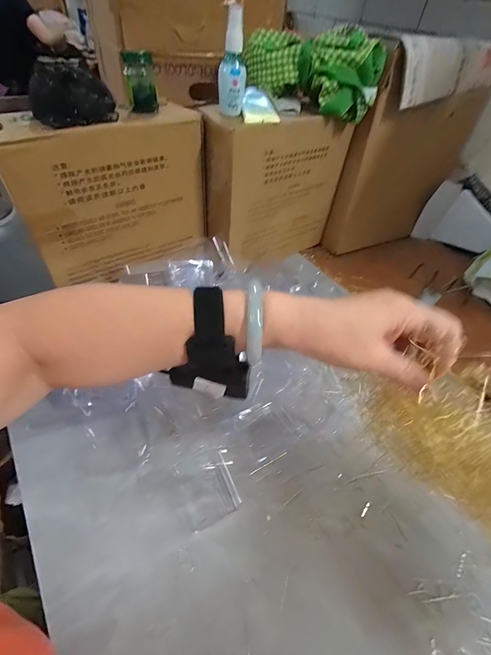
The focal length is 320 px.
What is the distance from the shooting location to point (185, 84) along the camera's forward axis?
62.3 centimetres

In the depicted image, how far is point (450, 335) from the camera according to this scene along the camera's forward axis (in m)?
0.225

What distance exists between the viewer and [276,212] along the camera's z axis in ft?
2.026

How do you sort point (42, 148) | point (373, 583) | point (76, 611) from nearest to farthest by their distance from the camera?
point (76, 611), point (373, 583), point (42, 148)

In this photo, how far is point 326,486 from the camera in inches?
15.45

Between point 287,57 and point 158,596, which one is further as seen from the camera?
point 287,57

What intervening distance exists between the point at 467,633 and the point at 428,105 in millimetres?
786

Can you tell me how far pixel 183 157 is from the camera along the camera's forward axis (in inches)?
19.77

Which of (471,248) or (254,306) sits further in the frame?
(471,248)

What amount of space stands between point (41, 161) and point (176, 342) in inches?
13.04

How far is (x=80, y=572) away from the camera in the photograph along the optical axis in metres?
0.319

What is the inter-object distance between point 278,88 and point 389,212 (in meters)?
0.373

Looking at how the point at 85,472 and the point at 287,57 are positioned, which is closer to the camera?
the point at 85,472

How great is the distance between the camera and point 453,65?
56.5 cm

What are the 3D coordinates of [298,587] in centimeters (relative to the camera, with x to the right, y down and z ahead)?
(5.4, 26.2, 32.4)

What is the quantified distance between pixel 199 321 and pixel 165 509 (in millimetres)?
244

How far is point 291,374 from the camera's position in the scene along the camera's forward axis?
478 millimetres

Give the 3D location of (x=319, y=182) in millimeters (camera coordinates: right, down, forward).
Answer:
(147, -287, 637)

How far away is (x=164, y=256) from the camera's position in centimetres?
59.3

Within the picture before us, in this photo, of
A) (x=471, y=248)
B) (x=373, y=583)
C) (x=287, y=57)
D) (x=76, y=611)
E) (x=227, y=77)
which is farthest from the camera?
(x=471, y=248)

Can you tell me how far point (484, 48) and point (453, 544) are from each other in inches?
31.09

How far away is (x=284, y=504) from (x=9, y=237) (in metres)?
0.435

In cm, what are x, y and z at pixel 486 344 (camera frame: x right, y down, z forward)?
(47.7, 3.3, 63.7)
